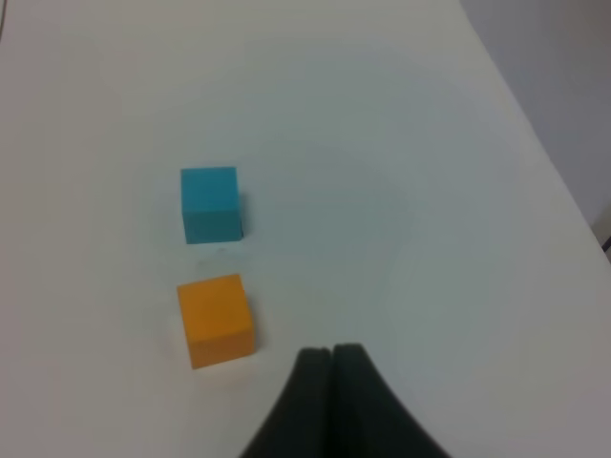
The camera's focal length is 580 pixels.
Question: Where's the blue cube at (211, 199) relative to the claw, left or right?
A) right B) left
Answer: B

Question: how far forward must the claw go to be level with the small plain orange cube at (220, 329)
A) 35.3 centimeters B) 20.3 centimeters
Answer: B

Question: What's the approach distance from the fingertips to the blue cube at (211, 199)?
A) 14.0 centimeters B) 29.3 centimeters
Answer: B

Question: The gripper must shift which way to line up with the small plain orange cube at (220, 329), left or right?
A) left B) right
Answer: A

